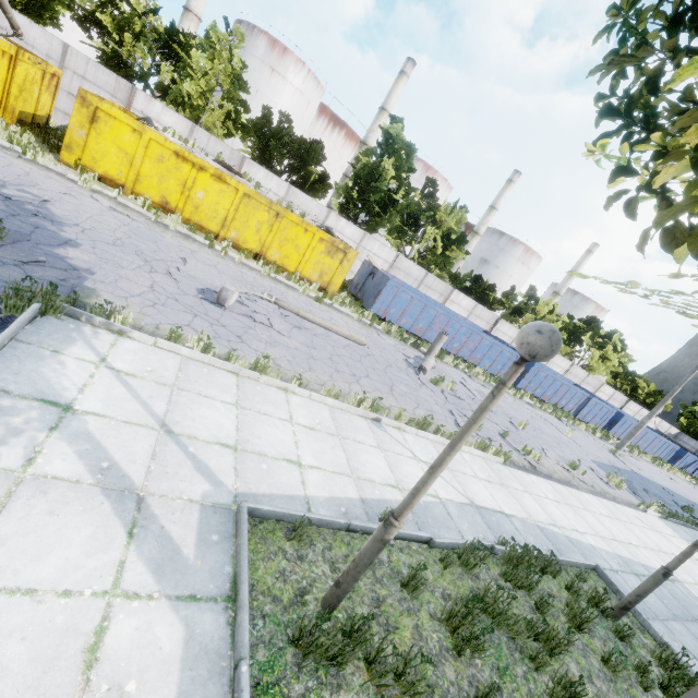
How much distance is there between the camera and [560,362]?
3506 cm

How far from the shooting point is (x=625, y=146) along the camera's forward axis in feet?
8.45

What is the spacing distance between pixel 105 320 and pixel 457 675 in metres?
6.68

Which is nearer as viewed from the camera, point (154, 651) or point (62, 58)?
point (154, 651)

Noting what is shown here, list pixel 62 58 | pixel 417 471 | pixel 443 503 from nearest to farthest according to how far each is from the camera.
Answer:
1. pixel 443 503
2. pixel 417 471
3. pixel 62 58

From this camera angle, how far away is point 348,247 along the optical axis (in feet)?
54.7

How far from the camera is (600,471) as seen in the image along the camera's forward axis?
1634 centimetres

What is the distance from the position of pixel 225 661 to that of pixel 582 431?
27.7m

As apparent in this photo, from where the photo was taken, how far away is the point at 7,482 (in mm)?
3033

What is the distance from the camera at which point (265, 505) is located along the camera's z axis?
4.12 m

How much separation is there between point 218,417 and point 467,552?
14.0 ft

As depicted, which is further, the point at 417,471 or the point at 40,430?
the point at 417,471

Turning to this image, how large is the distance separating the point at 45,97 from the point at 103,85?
350 centimetres

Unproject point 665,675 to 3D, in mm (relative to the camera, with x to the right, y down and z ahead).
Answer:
(5128, 5287, 5648)

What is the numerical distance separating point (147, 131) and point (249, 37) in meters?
40.6

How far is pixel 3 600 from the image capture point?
2.41 m

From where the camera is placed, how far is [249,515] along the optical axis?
4031 mm

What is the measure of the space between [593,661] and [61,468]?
7.34 meters

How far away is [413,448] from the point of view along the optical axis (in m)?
7.88

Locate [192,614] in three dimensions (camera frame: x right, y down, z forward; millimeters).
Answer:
(-1312, 2226, 2926)

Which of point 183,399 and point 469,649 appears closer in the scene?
point 469,649

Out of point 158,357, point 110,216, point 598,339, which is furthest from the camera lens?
point 598,339

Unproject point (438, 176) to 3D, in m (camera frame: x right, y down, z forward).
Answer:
(13.62, -26.17, 52.84)
